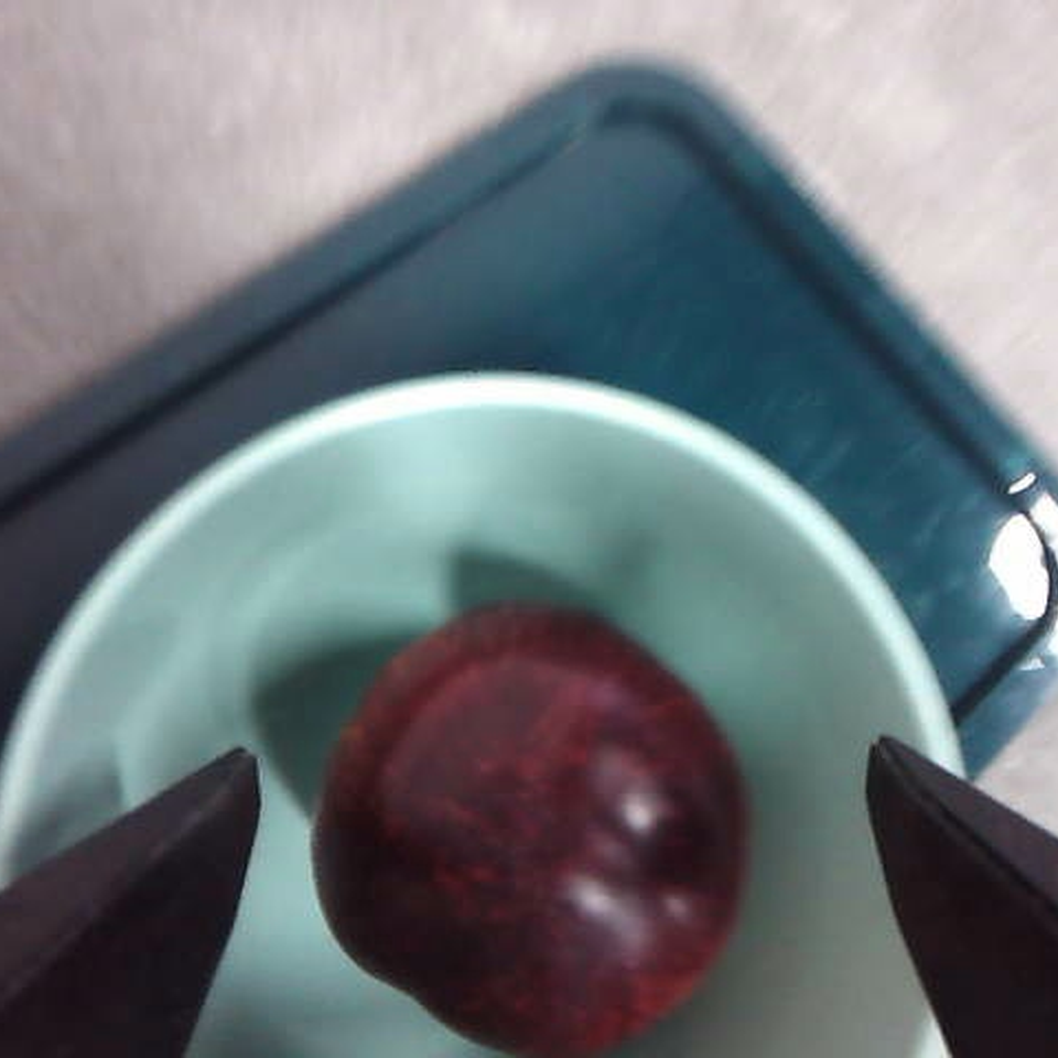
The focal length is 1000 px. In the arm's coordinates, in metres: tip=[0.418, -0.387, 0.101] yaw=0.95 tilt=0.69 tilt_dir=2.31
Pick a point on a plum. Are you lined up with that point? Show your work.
Plum: pixel (534, 827)
Spot straight below the gripper: (565, 775)
Error right in the picture ≈ -0.004 m
Error up in the picture ≈ -0.007 m
Picture right, in the arm's axes = (cos(yaw), sin(yaw)) = (cos(0.95), sin(0.95)) = (0.582, 0.813)
Picture up, in the arm's axes = (-sin(yaw), cos(yaw)) = (-0.813, 0.582)
Move = error right * picture right + error up * picture up = -0.004 * (0.582, 0.813) + (-0.007) * (-0.813, 0.582) = (0.003, -0.007) m
Target = tip + move = (0.418, -0.387) + (0.003, -0.007) = (0.421, -0.394) m
Length of the move = sqrt(0.003^2 + (-0.007)^2) = 0.008 m
Lined up (within 0.02 m)? 0.008 < 0.02, so yes
